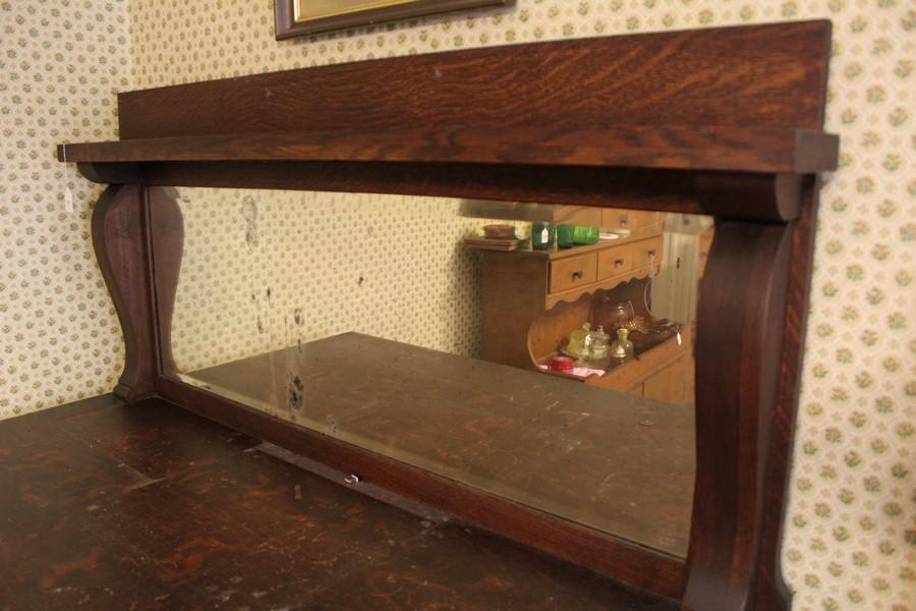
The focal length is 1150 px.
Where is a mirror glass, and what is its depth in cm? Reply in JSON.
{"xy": [462, 339], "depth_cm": 174.5}
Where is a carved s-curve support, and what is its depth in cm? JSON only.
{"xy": [138, 272], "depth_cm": 224.3}
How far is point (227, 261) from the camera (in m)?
2.107
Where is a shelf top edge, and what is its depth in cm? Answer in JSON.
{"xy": [497, 150], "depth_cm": 141.6}
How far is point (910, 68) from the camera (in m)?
1.320
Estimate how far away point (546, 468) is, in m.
1.665
